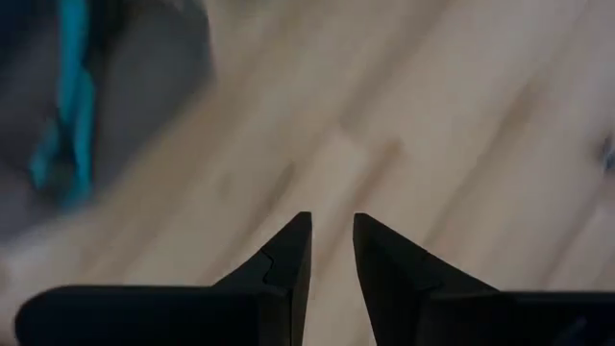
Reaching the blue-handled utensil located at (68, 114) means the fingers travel 206 mm to the left, 17 mm up and 153 mm forward.
